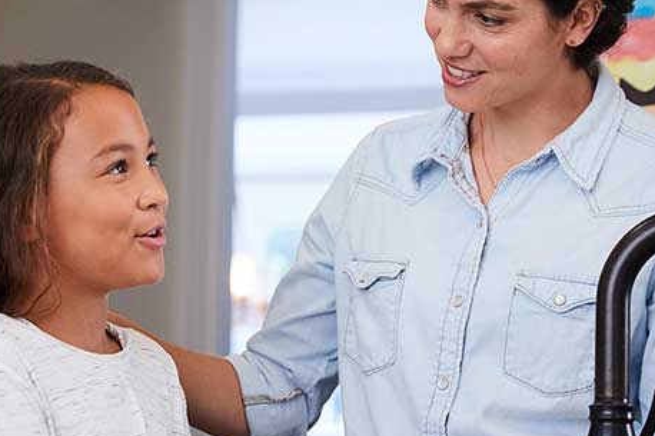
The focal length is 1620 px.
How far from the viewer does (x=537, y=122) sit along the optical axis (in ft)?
5.45

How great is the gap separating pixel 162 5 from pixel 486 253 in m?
2.80

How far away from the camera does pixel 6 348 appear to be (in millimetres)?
1287

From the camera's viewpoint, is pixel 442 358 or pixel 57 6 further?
pixel 57 6

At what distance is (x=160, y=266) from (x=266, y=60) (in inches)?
261

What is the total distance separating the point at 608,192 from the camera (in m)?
1.59

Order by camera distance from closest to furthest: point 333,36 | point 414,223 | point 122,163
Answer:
1. point 122,163
2. point 414,223
3. point 333,36

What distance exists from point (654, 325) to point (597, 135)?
0.21m

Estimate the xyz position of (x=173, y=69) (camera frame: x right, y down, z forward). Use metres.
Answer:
(-0.40, -0.39, 4.23)

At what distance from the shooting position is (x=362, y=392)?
5.40 ft

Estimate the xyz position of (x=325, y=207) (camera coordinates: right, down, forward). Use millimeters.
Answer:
(-2, -11, 1763)

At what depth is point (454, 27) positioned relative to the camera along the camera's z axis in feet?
5.18

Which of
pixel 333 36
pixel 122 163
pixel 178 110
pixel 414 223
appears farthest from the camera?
pixel 333 36

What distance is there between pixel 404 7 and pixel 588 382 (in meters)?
5.63

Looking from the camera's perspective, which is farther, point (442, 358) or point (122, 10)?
point (122, 10)

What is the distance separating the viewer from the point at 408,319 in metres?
1.62

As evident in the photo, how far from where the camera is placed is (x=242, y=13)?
7246 millimetres

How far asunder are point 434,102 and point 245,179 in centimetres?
127

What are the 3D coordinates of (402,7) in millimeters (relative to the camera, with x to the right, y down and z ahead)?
(328, -918, 7071)

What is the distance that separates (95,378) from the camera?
135 cm

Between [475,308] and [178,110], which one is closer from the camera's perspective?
[475,308]

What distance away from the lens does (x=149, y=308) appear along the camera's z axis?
13.9ft

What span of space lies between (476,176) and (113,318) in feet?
1.33
